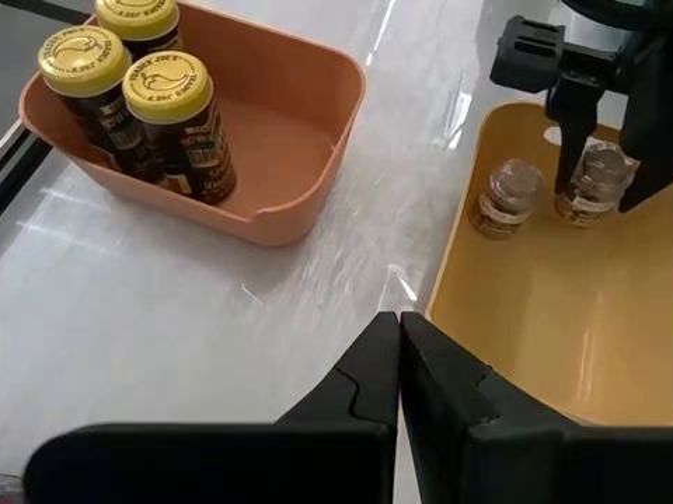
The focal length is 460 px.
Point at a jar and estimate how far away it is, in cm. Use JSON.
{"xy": [168, 84], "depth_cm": 25.9}
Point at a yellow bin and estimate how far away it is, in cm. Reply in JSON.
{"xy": [561, 300], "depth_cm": 34.0}
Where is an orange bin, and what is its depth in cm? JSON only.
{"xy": [288, 81], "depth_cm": 35.9}
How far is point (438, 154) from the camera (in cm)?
39.5
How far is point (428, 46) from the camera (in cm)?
45.4
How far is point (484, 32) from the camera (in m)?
0.471
